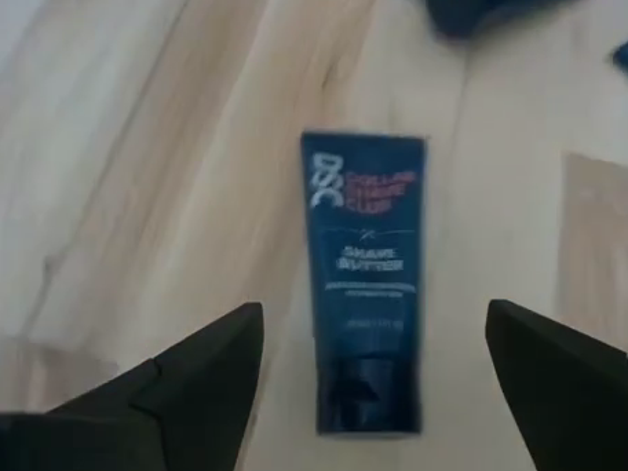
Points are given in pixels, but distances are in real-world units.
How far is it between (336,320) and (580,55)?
0.165m

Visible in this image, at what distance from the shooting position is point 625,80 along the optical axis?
18.3 centimetres

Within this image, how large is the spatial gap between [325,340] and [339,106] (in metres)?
0.097

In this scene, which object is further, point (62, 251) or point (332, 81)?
point (332, 81)

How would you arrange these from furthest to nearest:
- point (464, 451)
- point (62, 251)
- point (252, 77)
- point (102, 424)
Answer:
point (252, 77), point (62, 251), point (464, 451), point (102, 424)

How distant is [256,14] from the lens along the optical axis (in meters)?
0.192

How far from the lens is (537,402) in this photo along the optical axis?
8.2cm

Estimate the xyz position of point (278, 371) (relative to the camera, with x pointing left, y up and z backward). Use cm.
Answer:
(1.1, -4.2, -13.8)

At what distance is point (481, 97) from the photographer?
17.9 cm

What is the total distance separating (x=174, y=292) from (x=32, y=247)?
5.0 cm

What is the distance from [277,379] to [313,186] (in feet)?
0.204

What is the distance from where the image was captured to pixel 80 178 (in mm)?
161

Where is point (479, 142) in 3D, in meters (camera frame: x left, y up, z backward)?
(-0.065, 0.036, -0.170)

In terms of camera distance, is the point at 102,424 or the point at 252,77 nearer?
the point at 102,424

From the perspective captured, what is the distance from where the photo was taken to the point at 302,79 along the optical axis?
180mm

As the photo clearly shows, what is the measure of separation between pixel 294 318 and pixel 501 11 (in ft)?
0.477

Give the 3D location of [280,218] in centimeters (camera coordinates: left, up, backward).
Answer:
(1.1, 0.6, -15.7)

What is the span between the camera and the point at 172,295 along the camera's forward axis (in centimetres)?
14.6

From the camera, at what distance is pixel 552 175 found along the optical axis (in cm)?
16.5

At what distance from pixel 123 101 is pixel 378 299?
0.124 meters

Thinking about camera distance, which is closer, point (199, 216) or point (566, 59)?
point (199, 216)

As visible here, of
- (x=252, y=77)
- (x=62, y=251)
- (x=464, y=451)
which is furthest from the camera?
(x=252, y=77)

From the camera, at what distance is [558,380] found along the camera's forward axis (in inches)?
2.96
